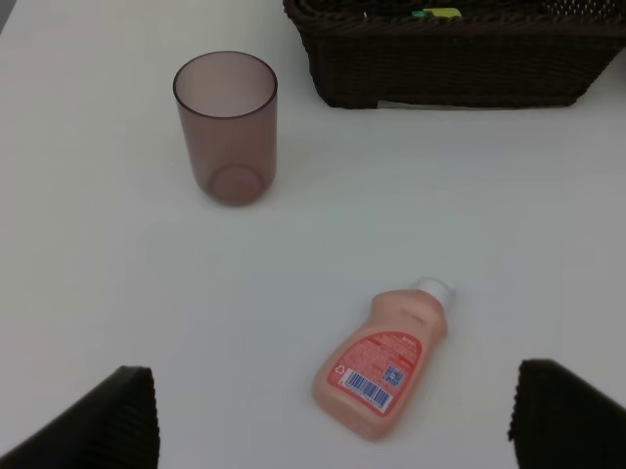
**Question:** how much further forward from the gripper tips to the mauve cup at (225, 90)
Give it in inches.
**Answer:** About 13.5 inches

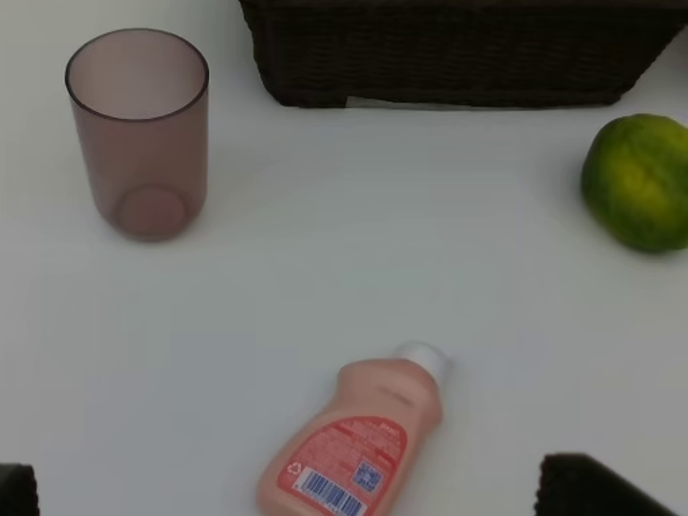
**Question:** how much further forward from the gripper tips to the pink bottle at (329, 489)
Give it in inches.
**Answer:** About 7.4 inches

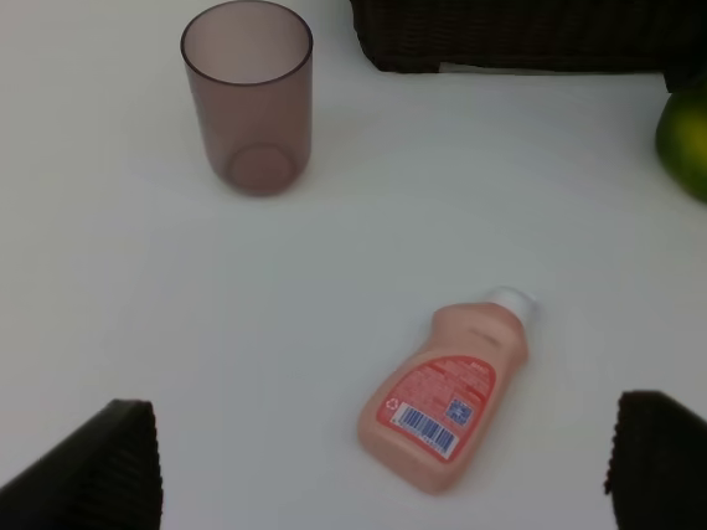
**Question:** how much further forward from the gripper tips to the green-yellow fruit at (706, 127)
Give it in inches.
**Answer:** About 13.3 inches

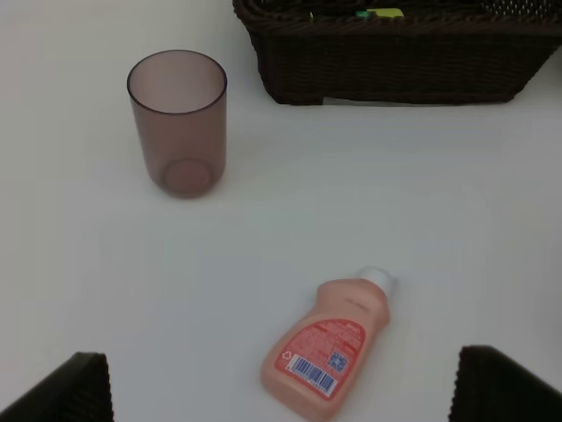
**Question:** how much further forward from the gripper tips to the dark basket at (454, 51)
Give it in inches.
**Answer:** About 15.3 inches

